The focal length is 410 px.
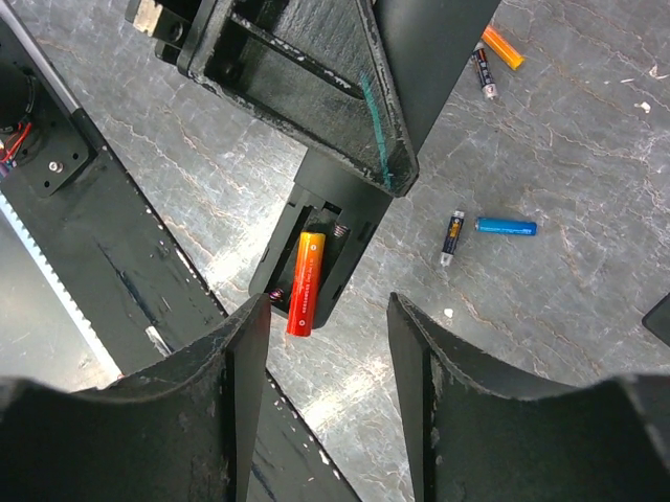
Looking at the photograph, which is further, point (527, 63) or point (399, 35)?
point (527, 63)

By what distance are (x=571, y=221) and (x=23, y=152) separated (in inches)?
19.02

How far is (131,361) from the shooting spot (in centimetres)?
37.0

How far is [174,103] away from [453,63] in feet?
0.98

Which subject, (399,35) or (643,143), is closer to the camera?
(399,35)

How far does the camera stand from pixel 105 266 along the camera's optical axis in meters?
0.38

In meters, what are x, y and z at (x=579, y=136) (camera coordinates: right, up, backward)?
(0.181, 0.085, -0.298)

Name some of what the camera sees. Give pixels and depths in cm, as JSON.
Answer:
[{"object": "orange battery", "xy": [303, 282], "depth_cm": 16.8}, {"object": "remote control", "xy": [352, 199], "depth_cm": 15.8}]

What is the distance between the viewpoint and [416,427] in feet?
0.33

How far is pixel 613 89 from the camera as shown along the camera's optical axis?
29.3cm

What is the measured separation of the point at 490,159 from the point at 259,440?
0.30 meters

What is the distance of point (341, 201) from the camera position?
0.16 metres

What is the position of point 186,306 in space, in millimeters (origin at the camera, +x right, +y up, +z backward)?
(-129, -49, -361)

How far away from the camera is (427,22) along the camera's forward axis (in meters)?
0.13

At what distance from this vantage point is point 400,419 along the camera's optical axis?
326 mm

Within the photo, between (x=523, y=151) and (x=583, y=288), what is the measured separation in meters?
0.11

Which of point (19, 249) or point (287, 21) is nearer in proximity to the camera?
point (287, 21)

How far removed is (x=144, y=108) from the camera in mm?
370
